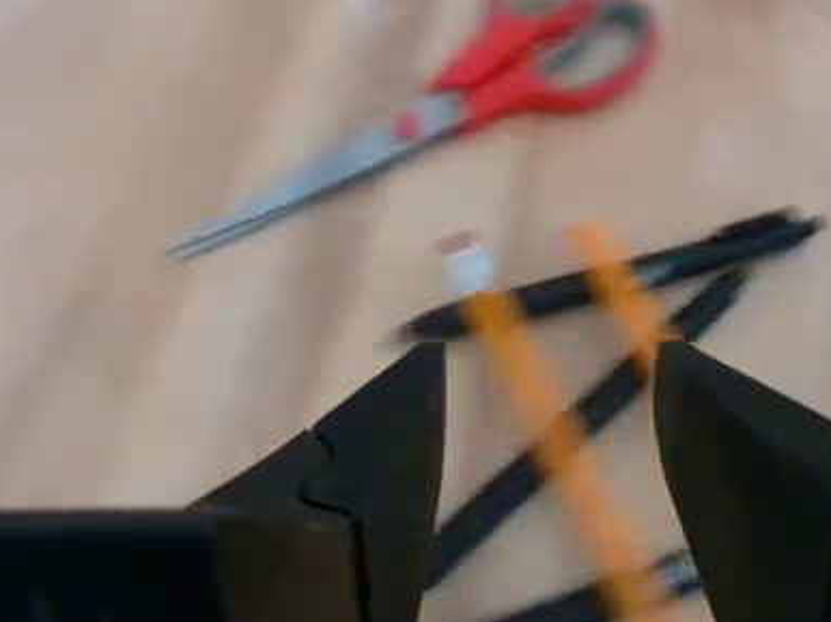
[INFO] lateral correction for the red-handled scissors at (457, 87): Left.
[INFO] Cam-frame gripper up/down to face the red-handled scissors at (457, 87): Up.
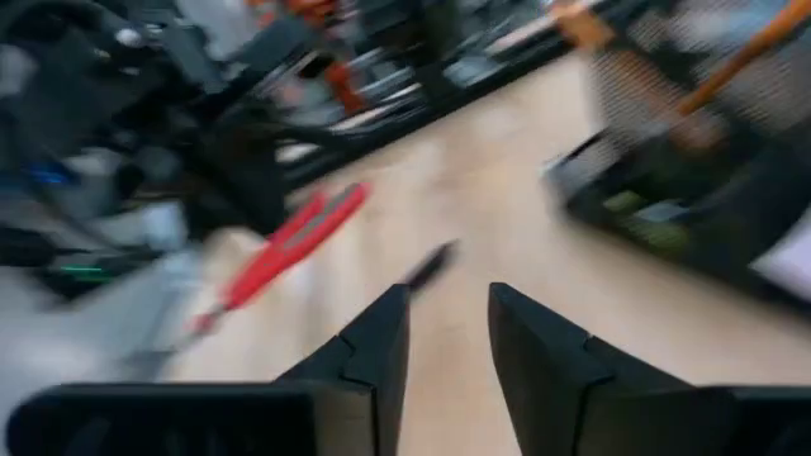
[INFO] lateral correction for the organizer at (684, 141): Right.
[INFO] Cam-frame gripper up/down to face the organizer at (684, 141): Up.
